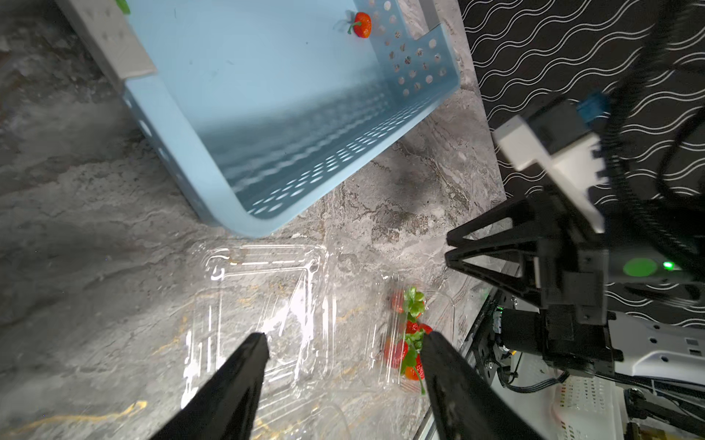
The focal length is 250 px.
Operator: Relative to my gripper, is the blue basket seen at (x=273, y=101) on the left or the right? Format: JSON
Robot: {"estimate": "left"}
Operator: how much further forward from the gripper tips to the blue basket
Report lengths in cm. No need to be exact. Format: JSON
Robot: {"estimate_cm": 16}
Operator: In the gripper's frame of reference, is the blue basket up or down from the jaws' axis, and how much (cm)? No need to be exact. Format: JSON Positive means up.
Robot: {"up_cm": 7}
